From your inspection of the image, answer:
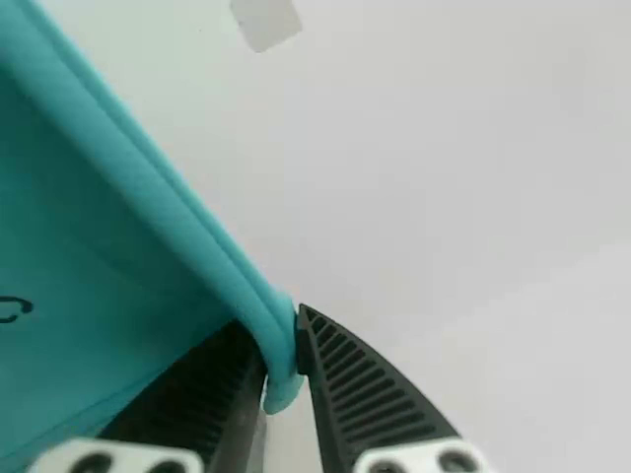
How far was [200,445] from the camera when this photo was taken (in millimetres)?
79

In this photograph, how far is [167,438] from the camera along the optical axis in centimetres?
8.0

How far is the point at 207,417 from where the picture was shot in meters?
0.086
